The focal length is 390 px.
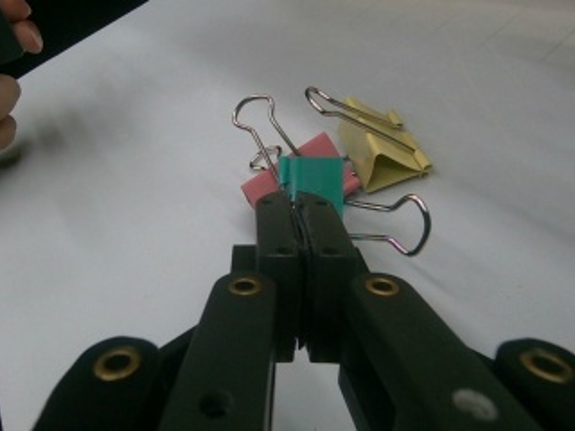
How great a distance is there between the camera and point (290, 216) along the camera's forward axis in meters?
0.098

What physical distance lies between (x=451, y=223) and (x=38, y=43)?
0.252 metres

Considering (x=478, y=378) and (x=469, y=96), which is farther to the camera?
(x=469, y=96)

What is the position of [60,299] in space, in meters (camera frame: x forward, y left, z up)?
(0.171, 0.104, -0.038)

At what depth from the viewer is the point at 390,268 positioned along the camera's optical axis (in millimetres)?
141

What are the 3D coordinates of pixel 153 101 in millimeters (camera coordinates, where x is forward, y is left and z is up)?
(265, 93, 79)

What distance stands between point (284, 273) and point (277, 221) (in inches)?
0.72

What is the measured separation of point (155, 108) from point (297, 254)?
21.6 centimetres

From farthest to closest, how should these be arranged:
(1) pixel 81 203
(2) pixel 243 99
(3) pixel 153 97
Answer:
(3) pixel 153 97 → (2) pixel 243 99 → (1) pixel 81 203

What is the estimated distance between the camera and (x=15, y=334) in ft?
0.540

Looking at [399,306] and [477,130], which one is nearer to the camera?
[399,306]

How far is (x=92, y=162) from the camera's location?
0.236 m

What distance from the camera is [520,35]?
20.3 cm

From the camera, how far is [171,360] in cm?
6.3

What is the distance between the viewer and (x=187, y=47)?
304 millimetres

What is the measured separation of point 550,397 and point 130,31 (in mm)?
410

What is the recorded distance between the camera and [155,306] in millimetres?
156
